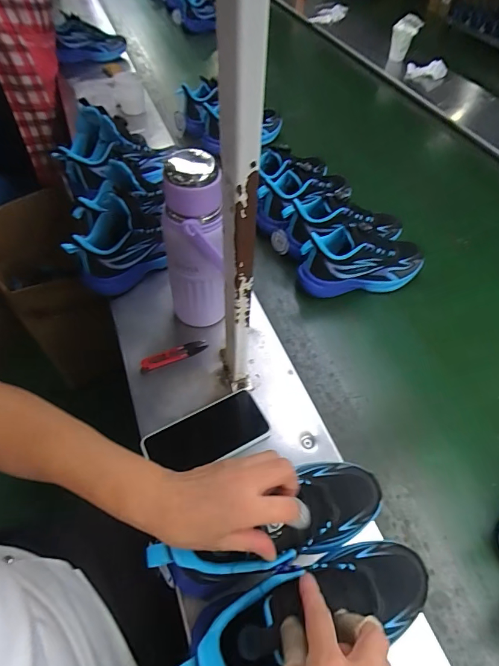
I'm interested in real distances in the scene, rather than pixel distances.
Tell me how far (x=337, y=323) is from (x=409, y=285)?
0.153m

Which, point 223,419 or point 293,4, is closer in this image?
point 223,419

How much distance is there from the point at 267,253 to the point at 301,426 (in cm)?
38.2

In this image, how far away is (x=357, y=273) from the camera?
2.192 ft

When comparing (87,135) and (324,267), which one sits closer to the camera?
(324,267)

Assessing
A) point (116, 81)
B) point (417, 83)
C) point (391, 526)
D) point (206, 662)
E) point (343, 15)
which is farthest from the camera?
point (343, 15)

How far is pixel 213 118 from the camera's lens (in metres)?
0.939

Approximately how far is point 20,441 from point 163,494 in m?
0.131

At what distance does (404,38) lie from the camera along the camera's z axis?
129.0 centimetres

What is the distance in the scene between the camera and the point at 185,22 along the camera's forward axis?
1.589 m

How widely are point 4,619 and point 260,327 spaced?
0.471 meters

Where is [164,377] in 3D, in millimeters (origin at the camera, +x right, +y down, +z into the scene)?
(-128, 67, 574)

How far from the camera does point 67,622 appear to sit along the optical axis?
329 millimetres

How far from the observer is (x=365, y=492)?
0.425m

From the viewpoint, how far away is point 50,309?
107.6cm

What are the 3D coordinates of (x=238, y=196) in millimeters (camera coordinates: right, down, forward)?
(-8, -110, 307)

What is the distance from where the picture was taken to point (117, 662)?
35.2 cm

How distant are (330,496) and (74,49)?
1.621m

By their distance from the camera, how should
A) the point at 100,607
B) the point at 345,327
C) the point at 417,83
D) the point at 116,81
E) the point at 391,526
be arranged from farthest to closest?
the point at 417,83 > the point at 116,81 > the point at 345,327 > the point at 391,526 > the point at 100,607

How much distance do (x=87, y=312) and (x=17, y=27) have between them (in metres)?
0.818

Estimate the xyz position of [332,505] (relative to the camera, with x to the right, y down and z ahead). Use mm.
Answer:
(88, 183, 404)

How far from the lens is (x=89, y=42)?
128.8cm
